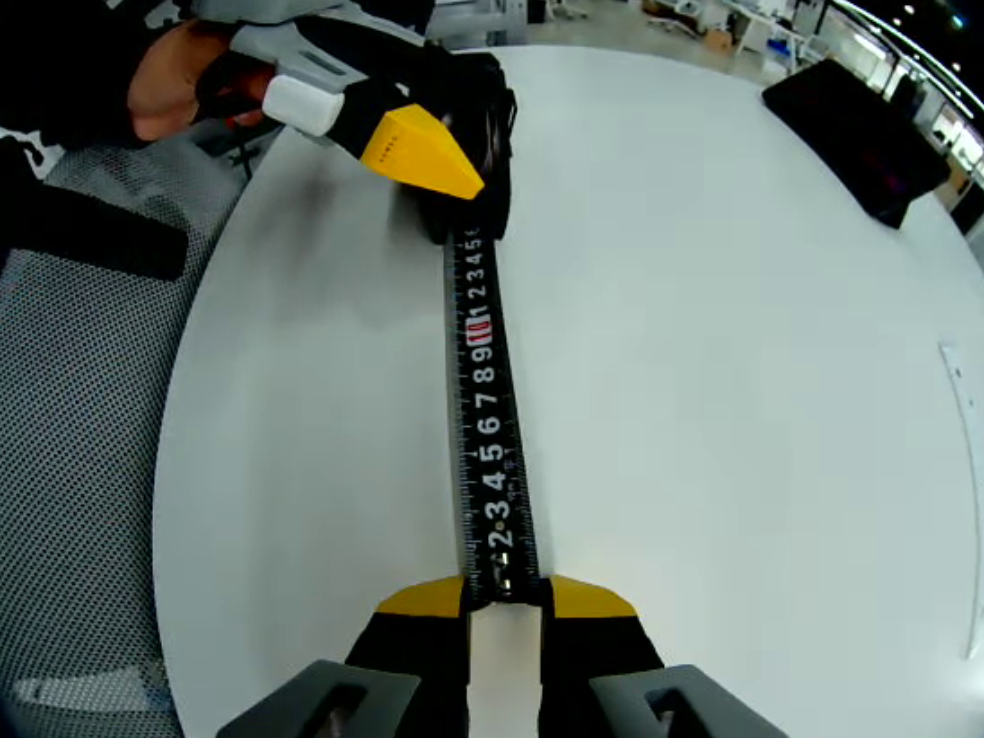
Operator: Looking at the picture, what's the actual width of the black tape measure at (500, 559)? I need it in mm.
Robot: 22 millimeters
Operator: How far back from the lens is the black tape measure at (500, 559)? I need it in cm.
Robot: 11.1 centimeters
